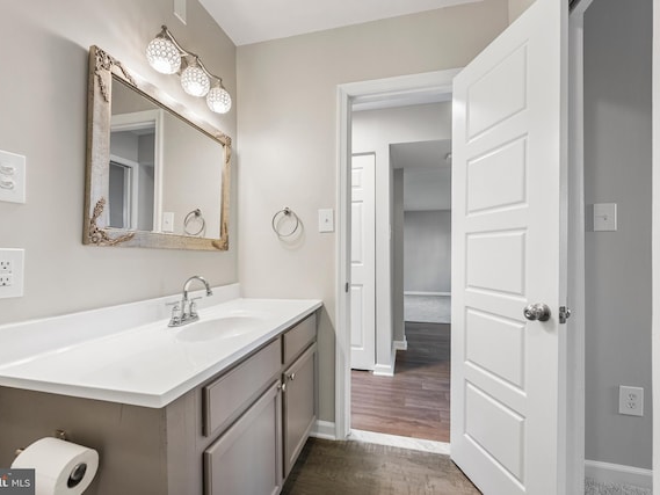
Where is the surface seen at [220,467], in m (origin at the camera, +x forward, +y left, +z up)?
(0.90, 0.31, -0.62)

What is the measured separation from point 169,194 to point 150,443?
3.51 ft

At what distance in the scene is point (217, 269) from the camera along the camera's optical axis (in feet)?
5.96

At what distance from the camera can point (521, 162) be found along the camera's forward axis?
128cm

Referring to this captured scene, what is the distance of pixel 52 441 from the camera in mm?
705

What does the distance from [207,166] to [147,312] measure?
2.74ft

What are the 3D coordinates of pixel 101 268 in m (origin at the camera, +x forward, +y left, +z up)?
(1.13, 0.82, -0.07)

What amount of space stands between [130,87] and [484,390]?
1971 millimetres

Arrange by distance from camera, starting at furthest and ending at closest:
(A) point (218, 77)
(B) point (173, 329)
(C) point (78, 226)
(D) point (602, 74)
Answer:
(A) point (218, 77) > (D) point (602, 74) > (B) point (173, 329) > (C) point (78, 226)

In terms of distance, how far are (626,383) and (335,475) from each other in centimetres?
142

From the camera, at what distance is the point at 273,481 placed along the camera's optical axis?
48.6 inches

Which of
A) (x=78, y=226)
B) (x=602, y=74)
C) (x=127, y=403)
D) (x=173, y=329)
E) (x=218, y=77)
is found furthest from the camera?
(x=218, y=77)

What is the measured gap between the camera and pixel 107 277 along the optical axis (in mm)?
1152

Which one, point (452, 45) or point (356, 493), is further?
point (452, 45)

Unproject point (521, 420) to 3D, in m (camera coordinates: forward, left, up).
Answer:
(1.25, -0.75, -0.68)

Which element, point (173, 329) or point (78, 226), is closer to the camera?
point (78, 226)

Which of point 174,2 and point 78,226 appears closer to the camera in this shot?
point 78,226

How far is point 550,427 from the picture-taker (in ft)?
3.75

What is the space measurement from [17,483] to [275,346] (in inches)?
29.8

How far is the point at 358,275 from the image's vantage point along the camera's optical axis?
9.59ft

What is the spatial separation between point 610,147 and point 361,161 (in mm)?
1797

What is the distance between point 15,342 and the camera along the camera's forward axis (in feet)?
2.81

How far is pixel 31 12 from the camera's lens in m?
0.92
